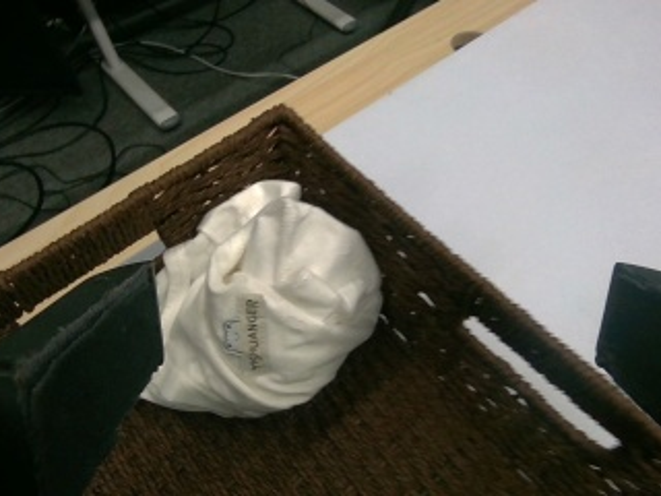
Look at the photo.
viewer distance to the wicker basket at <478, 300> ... 19.5 cm
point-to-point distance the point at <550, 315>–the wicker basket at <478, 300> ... 14.3 cm
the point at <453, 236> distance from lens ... 34.2 cm
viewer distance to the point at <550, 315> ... 30.6 cm
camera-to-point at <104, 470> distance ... 25.7 cm
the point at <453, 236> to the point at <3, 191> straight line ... 136.4 cm
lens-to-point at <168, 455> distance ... 26.0 cm
